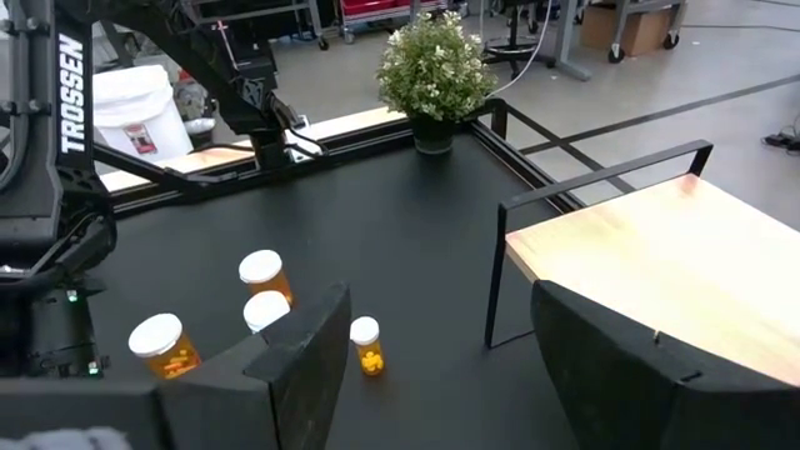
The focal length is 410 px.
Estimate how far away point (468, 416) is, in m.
0.36
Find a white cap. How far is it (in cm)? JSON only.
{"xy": [156, 333], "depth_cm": 38.1}
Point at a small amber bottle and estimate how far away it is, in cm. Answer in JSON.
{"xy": [365, 331], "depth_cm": 36.6}
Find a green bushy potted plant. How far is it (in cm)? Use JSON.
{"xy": [434, 76], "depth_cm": 57.4}
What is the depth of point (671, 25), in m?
3.23
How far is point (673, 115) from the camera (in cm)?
247.7
